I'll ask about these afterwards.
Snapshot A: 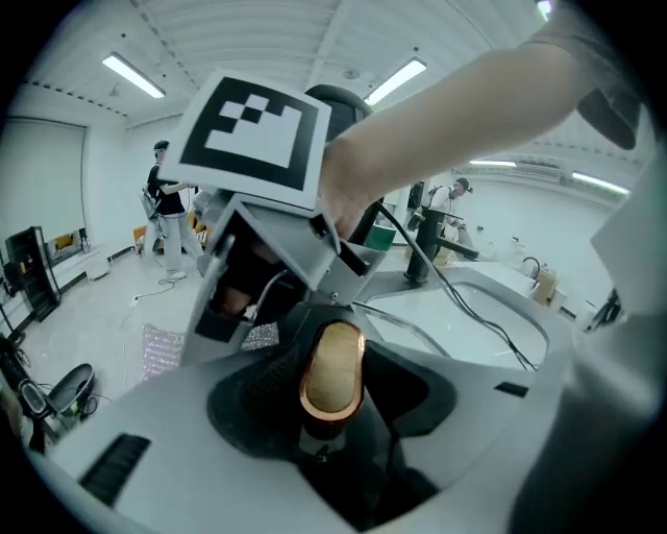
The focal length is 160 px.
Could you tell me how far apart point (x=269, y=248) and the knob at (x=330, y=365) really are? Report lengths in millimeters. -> 69
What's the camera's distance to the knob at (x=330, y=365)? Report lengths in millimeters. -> 66
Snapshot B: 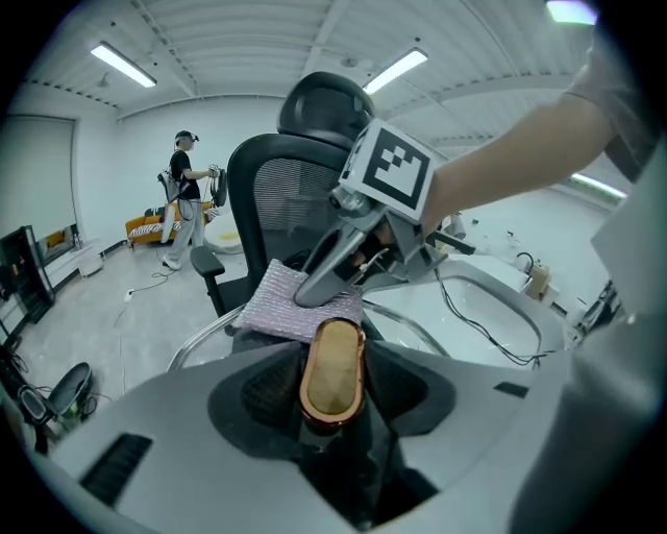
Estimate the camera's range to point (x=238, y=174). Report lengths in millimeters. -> 197
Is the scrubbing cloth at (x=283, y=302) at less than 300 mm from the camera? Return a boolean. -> True
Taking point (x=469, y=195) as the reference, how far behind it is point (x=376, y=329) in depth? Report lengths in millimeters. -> 78
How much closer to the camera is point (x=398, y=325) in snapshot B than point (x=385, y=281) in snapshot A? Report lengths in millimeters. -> 153
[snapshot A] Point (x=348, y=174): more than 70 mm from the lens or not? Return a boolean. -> True
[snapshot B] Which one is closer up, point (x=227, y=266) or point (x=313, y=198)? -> point (x=313, y=198)
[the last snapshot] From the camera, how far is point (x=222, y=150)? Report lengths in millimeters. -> 2133
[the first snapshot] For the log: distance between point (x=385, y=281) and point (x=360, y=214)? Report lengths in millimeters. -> 267
